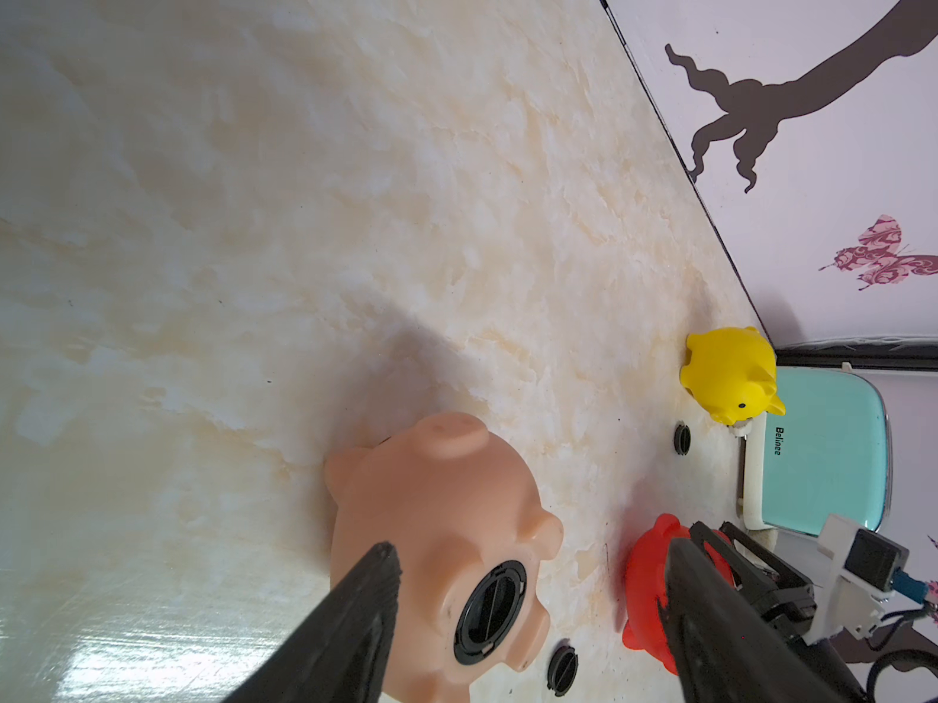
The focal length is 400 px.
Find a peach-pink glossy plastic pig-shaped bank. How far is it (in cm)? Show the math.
Position in the image: (442, 493)
Endpoints: (392, 437), (499, 662)
Apparent size = sqrt((499 - 392)^2 + (662 - 437)^2) = 249 px
Actual size: about 11.2 cm
Depth = focal length * actual size / apparent size = 400 * 11.2 / 249 = 18.0 cm
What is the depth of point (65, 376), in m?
0.153
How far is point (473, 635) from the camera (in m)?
0.179
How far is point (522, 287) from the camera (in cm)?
32.7
